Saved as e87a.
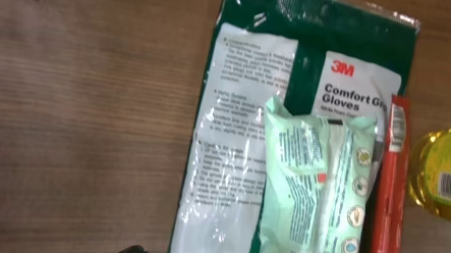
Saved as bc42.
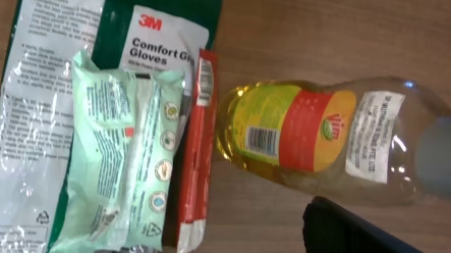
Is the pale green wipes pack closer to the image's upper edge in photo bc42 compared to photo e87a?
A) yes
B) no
A)
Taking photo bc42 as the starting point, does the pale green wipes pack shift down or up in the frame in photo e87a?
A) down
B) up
A)
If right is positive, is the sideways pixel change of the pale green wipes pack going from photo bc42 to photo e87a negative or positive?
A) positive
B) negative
A)
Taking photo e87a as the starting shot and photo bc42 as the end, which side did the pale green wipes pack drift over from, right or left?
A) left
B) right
B)
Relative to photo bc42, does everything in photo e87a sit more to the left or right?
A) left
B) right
B)
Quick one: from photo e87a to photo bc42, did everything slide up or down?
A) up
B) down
A)
